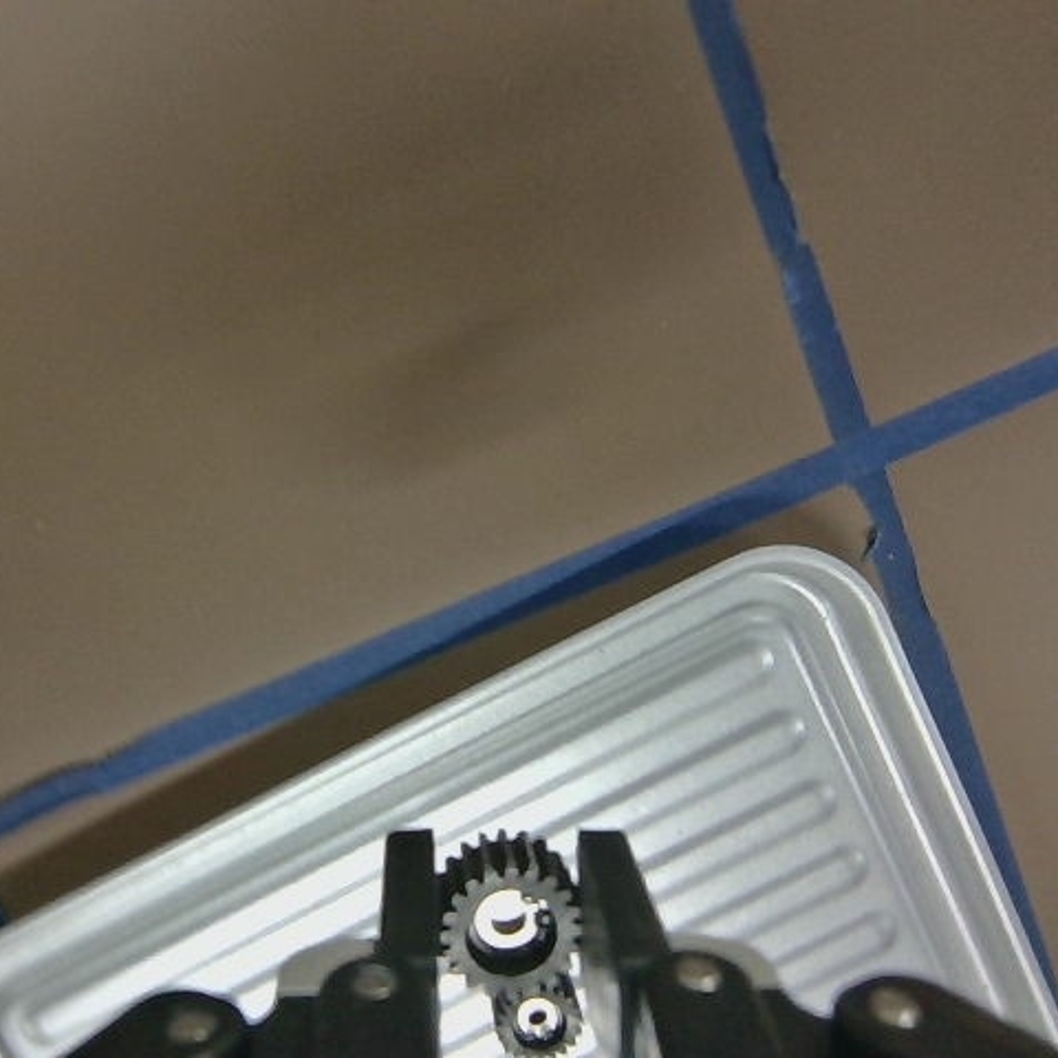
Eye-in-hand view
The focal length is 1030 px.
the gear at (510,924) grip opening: 1.8cm
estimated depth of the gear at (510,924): 14.1cm
